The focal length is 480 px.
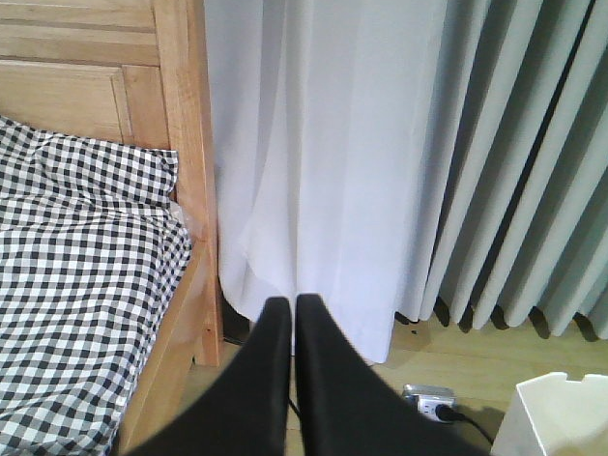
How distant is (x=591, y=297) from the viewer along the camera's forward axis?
1.338 m

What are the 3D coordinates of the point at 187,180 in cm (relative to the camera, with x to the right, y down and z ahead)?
(-22.0, -9.0, 89.4)

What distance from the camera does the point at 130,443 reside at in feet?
2.117

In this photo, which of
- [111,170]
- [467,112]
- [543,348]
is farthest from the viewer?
[543,348]

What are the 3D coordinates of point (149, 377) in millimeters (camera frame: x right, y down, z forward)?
(-225, 217, 705)

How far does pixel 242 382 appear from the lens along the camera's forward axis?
80 millimetres

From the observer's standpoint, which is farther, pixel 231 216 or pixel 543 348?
pixel 543 348

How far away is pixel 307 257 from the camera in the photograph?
1014 millimetres

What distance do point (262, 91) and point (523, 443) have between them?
71.3 centimetres

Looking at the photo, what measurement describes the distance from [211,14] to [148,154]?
275 mm

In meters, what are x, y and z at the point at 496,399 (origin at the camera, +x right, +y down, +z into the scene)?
(0.470, 0.420, 1.214)

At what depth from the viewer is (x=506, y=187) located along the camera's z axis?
3.564 feet

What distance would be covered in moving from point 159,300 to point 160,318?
0.112 feet

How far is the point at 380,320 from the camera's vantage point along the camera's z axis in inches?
44.50

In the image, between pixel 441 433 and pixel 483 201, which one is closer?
pixel 441 433

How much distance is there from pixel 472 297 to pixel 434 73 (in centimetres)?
70.1

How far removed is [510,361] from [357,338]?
0.454 meters

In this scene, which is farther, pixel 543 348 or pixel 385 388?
pixel 543 348

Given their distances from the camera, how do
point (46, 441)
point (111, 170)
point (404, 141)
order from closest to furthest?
1. point (46, 441)
2. point (111, 170)
3. point (404, 141)

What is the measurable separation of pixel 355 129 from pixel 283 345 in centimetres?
86.0

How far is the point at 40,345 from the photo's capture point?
1.983 feet

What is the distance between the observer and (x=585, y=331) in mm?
1405

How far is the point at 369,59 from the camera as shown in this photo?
852 millimetres
